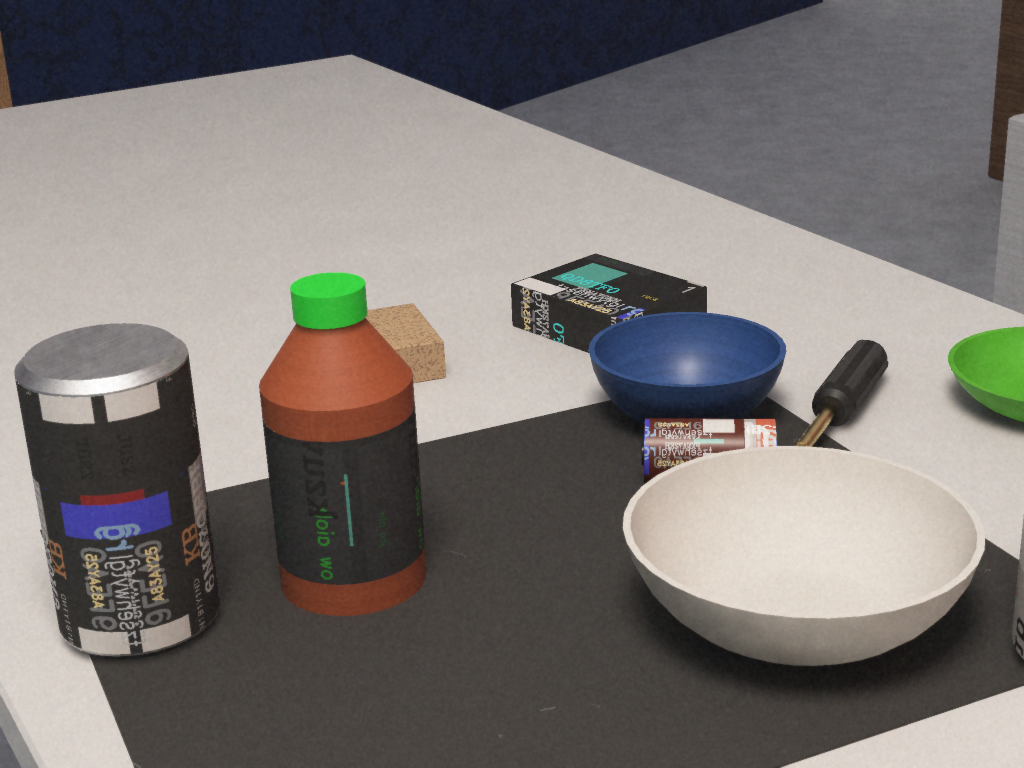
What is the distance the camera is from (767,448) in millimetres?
701

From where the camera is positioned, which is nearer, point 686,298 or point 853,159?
point 686,298

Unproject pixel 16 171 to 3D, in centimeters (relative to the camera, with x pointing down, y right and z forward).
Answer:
(-17.5, -40.8, 132.9)

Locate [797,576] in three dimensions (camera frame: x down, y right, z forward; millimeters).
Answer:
(81, 120, 679)

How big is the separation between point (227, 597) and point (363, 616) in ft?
0.21

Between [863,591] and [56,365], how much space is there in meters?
0.34

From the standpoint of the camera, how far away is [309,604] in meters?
0.68

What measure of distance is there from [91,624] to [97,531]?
0.04 m

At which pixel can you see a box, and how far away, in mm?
(597, 298), 927 mm

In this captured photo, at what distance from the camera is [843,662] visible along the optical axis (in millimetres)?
604

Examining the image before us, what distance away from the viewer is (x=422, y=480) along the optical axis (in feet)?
2.57

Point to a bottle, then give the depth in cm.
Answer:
(342, 456), 64.2 cm

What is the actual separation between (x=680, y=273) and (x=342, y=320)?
1.453 feet

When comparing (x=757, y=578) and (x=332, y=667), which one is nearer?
(x=332, y=667)

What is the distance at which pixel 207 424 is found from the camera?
0.85 metres

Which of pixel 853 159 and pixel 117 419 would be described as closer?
pixel 117 419

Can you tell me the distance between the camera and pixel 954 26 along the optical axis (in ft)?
16.67

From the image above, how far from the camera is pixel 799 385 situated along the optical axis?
872 millimetres

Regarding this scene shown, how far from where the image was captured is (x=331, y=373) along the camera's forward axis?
2.091 ft
